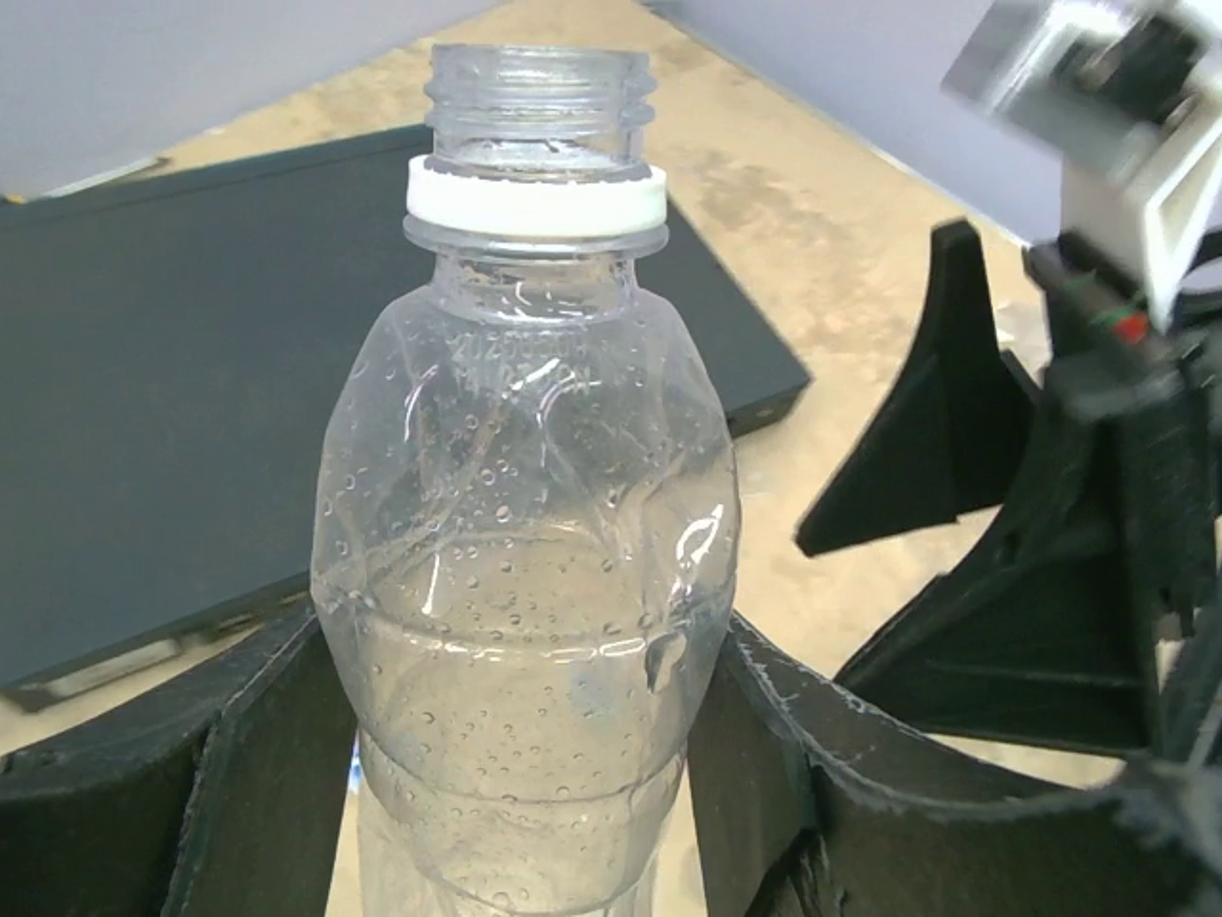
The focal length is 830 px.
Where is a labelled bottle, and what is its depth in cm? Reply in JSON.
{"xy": [529, 516], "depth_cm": 9.5}
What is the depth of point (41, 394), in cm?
41.1
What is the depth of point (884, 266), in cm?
62.3
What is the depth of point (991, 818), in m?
0.042
